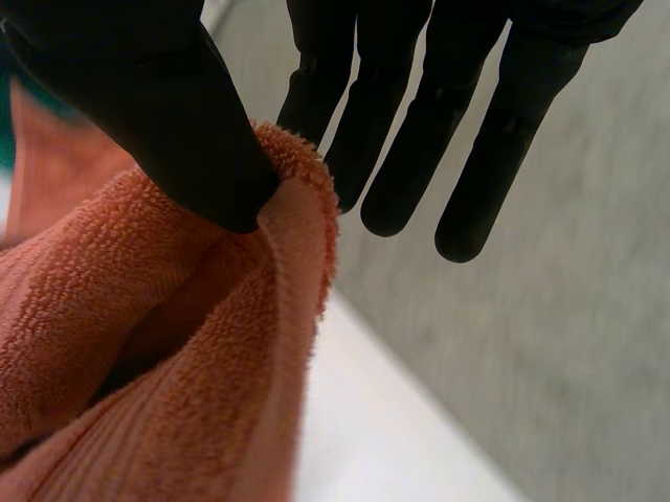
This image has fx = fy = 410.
The camera's distance to point <540, 261> comes out to 595 mm.
The range from the camera to point <575, 199> is 572 mm.
Checking point <396, 457> against point <376, 246>, the one with less depth is point <396, 457>.
By my estimate, point <356, 428> is 498 mm from the camera.
The distance between the lens and point <589, 362> is 567 mm.
